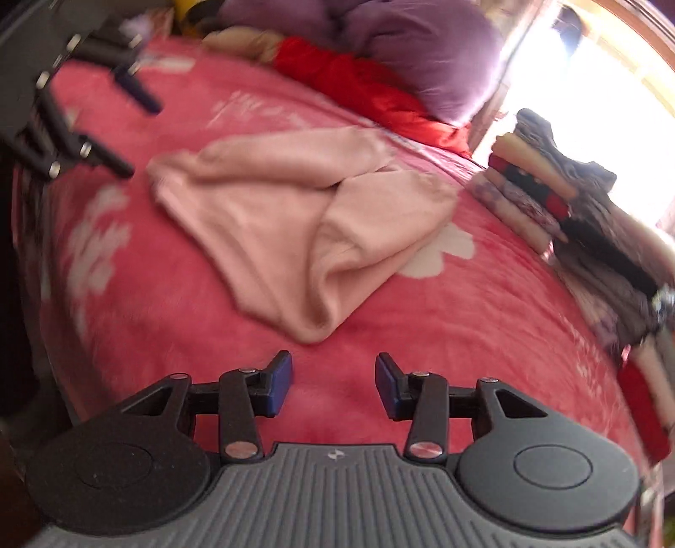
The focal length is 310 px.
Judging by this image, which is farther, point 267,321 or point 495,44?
point 495,44

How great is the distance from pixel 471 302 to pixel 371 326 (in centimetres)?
14.0

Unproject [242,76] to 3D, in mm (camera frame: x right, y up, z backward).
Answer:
(-197, 450, -552)

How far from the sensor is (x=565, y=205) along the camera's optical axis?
1.414 feet

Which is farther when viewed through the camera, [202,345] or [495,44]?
[495,44]

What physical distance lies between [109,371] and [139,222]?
10.3 cm

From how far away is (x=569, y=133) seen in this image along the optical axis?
1.924m

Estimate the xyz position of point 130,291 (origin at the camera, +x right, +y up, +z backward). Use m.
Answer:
(-0.112, -0.004, -0.148)

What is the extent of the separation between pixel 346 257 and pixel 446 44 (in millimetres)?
666

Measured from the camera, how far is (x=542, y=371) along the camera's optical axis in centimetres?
27.1

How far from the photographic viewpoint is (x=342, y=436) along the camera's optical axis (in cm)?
14.7

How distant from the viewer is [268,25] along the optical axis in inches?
23.54

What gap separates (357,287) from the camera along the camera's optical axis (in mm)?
220

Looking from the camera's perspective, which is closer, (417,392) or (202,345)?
(417,392)

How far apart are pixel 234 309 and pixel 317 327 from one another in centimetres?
5.0

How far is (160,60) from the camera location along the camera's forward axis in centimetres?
46.0

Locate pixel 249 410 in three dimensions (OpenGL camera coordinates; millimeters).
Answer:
(-21, -31, -72)

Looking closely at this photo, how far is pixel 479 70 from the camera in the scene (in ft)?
1.950

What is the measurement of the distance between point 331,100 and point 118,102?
0.490 metres

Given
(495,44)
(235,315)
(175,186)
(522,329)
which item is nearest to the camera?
(235,315)

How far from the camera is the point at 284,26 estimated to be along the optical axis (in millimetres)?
597

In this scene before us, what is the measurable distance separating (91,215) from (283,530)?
213mm

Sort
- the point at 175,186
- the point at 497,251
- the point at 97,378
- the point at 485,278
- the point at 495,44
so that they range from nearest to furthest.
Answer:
1. the point at 97,378
2. the point at 175,186
3. the point at 485,278
4. the point at 497,251
5. the point at 495,44
